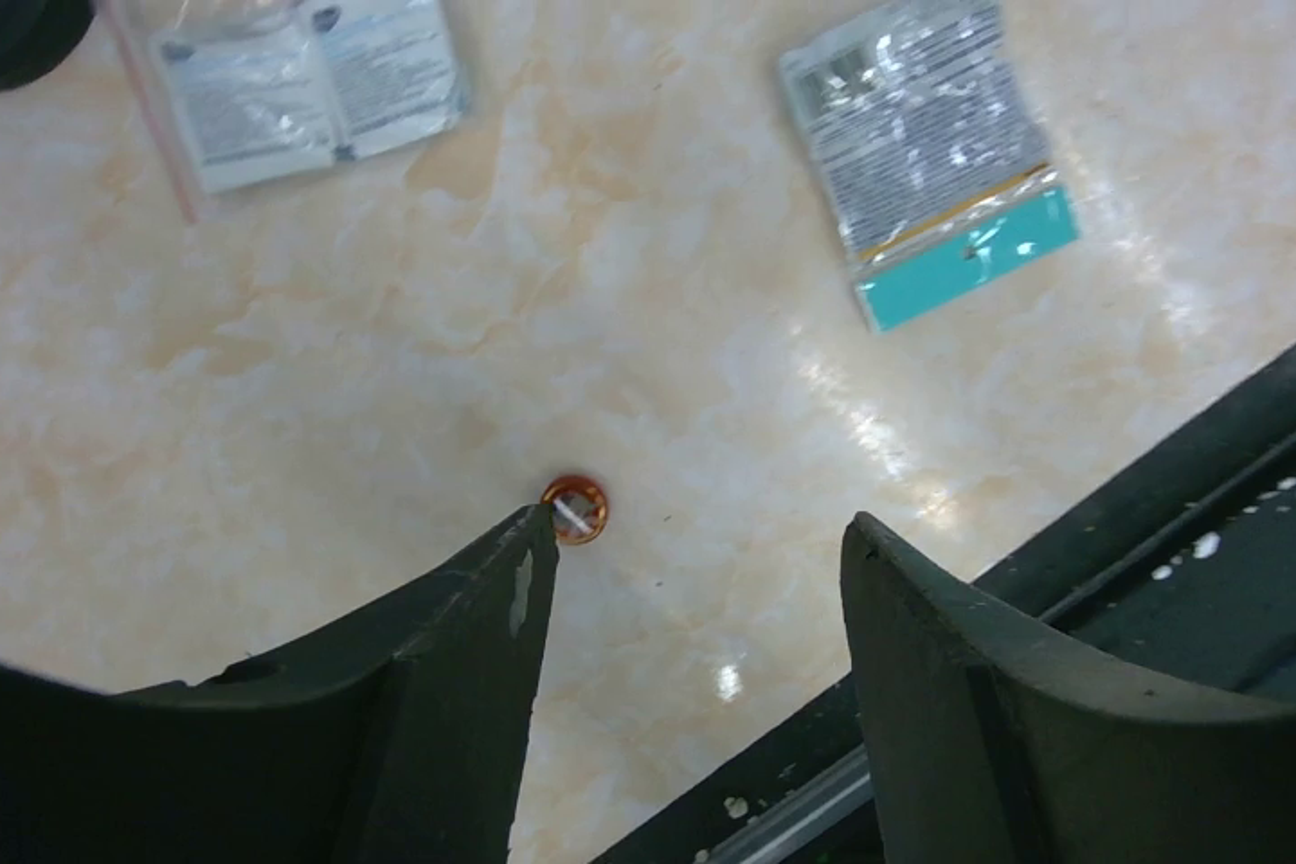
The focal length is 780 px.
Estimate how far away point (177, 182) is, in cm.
27.3
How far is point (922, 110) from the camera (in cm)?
24.8
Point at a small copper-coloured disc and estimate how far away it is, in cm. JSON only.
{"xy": [575, 495], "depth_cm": 29.0}
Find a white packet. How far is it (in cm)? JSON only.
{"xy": [384, 36], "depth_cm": 25.5}
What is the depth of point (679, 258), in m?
0.274
